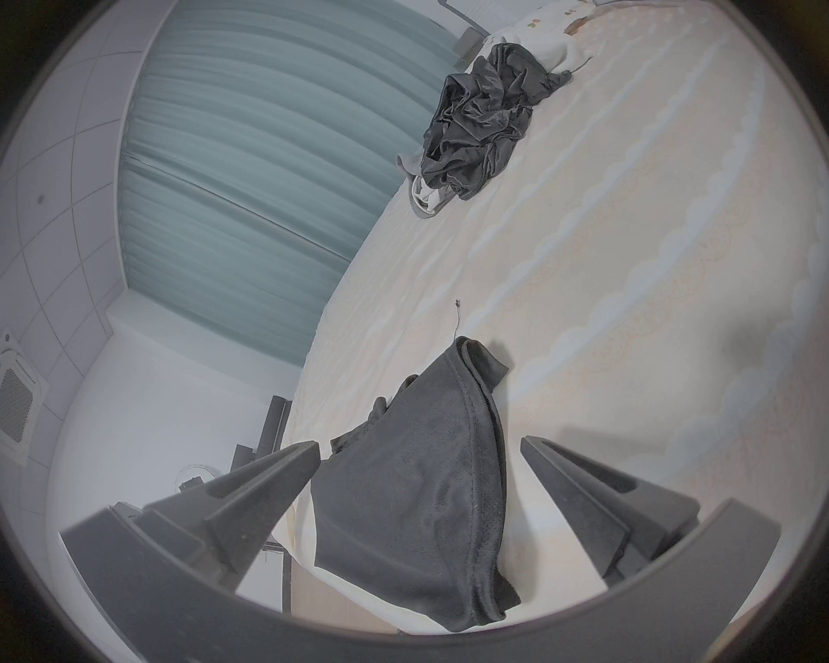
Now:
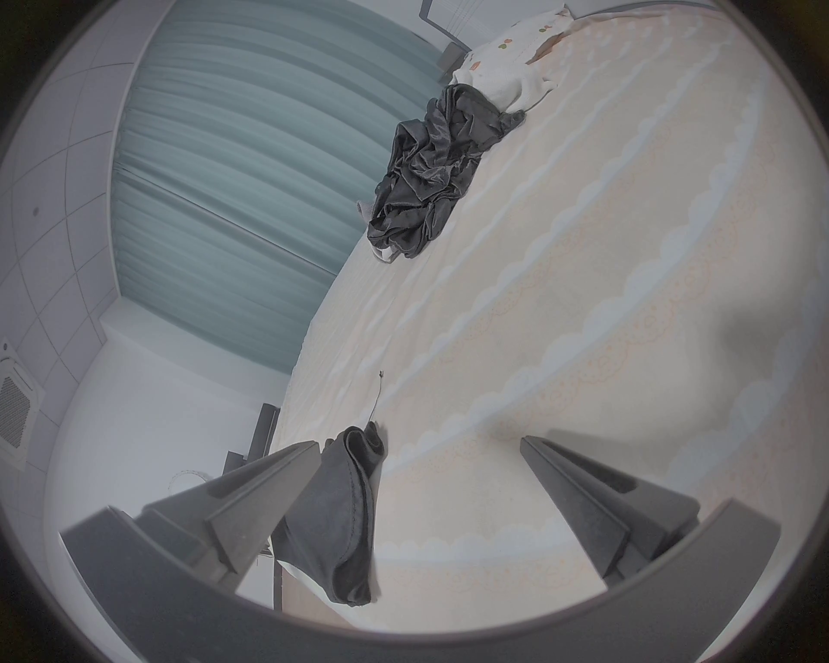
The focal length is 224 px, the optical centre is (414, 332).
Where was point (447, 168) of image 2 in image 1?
[505, 112]
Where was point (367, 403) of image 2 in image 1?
[438, 342]
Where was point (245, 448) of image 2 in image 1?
[254, 441]
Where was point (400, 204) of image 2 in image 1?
[458, 142]
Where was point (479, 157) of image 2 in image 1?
[531, 108]
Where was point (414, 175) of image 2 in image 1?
[468, 119]
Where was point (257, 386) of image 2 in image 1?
[268, 378]
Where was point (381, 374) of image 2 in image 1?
[458, 304]
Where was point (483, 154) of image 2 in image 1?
[534, 107]
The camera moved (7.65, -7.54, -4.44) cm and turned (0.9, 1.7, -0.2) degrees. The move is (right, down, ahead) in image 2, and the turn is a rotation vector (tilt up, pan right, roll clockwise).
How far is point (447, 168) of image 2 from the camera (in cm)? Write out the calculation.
In image 1: (505, 112)
Lens distortion: too large to triangulate
Depth ≈ 28.0 cm
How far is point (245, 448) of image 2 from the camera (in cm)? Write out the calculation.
In image 1: (254, 441)
Lens distortion: too large to triangulate
Depth ≈ 189.6 cm
